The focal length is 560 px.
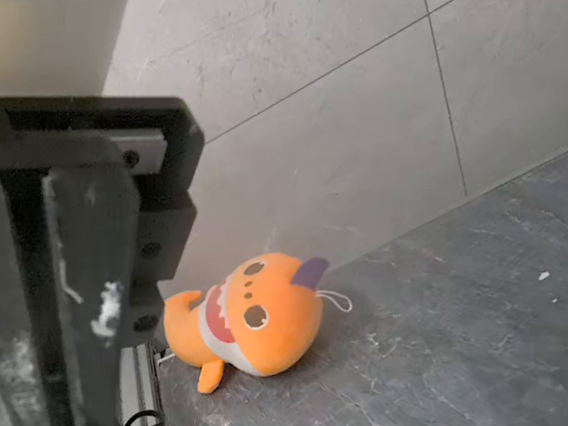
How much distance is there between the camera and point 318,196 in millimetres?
773

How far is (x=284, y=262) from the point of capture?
1.901 feet

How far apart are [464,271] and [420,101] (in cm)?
22.3

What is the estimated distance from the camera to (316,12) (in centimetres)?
69.8

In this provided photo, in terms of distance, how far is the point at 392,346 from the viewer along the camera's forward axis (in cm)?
57.8

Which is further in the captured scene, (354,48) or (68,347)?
(354,48)

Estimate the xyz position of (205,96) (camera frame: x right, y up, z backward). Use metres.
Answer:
(-0.097, 0.125, -0.687)

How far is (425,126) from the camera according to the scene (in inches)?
30.91

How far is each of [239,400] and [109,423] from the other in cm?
50.6

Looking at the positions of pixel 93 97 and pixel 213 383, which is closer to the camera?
pixel 93 97

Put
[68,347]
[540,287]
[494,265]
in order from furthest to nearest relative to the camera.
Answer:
[494,265], [540,287], [68,347]

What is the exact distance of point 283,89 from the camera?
0.714 meters

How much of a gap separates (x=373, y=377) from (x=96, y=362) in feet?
1.583

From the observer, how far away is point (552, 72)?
80.9 cm

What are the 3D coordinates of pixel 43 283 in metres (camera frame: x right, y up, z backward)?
(-0.047, -0.012, -0.102)

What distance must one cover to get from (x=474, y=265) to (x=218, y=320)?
257 mm

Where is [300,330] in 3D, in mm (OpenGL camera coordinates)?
(12, -107, -560)

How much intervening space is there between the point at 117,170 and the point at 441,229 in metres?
0.624

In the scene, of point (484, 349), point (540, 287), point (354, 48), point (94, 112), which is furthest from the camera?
point (354, 48)

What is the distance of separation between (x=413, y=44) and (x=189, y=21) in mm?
257

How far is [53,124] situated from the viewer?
12.7cm

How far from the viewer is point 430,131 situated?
31.08 inches
